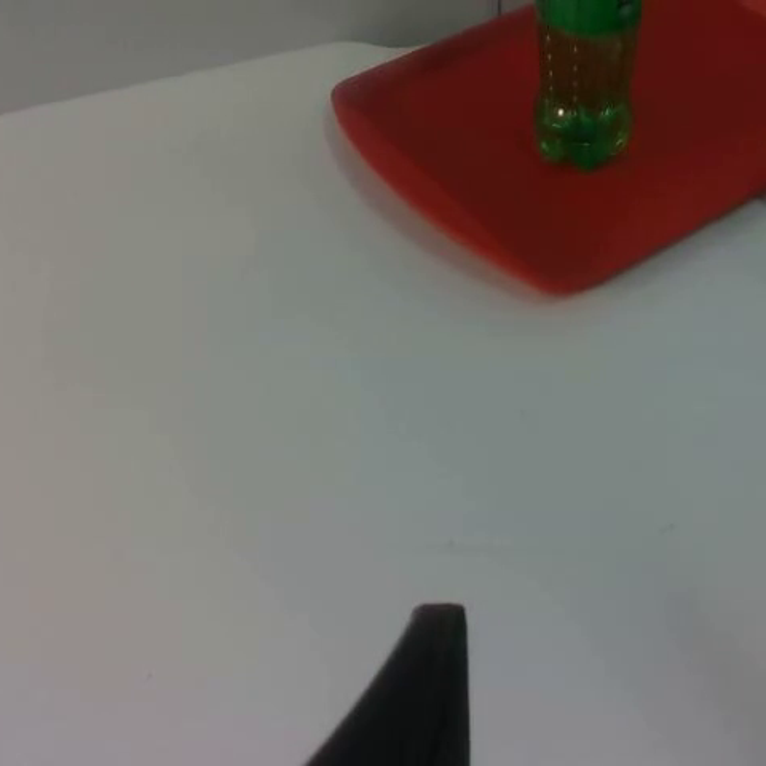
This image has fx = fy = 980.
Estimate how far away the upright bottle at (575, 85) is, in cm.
60.6
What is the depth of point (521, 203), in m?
0.612
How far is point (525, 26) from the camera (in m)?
0.738
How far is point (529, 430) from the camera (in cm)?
50.2
